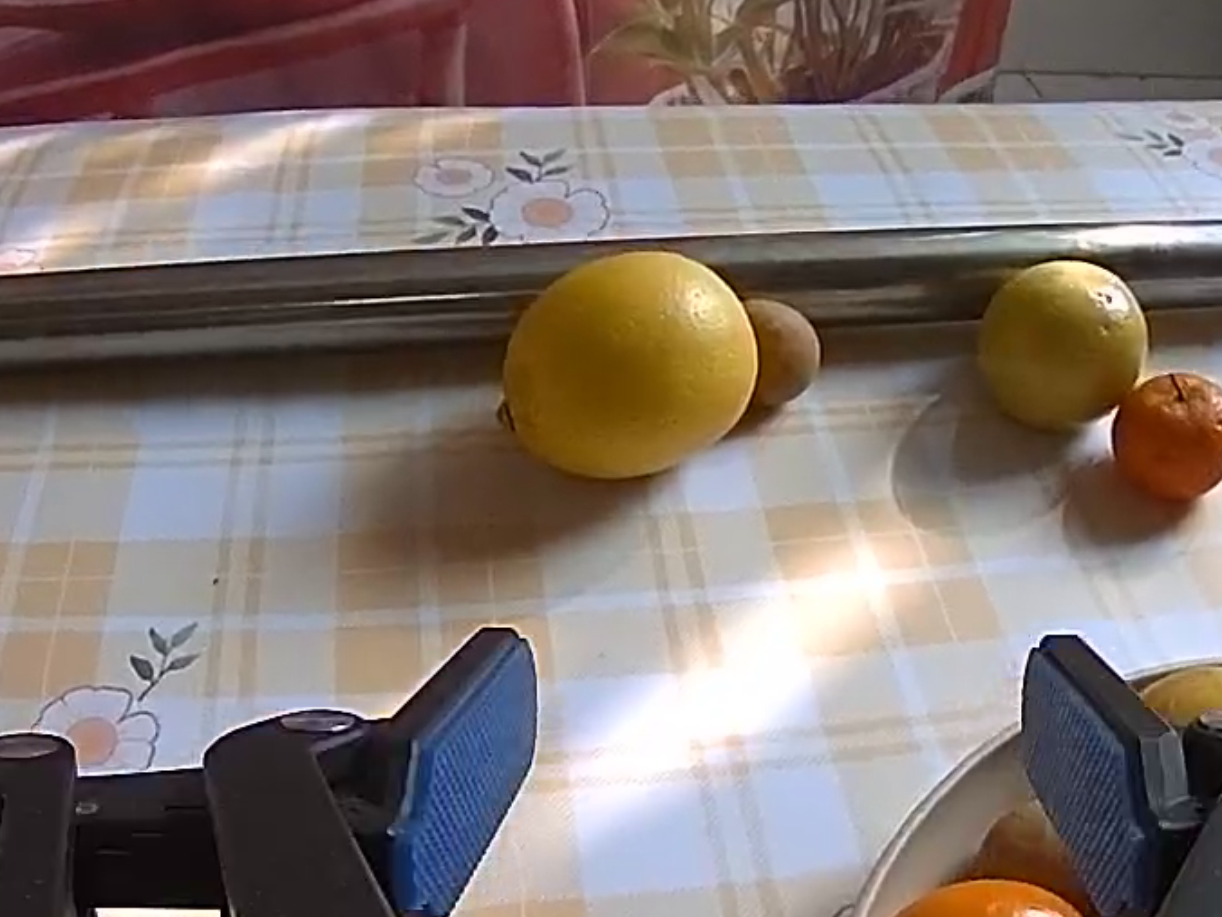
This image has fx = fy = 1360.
Query: If the robot clears objects from left to right in the image, which does it pick first, the metal pole at pixel (329, 302) or the large yellow citrus at pixel (631, 360)?
Result: The metal pole.
Query: If this photo were rotated 90 degrees clockwise, would the metal pole at pixel (329, 302) be below or above the large yellow citrus at pixel (631, 360)?
Result: Above.
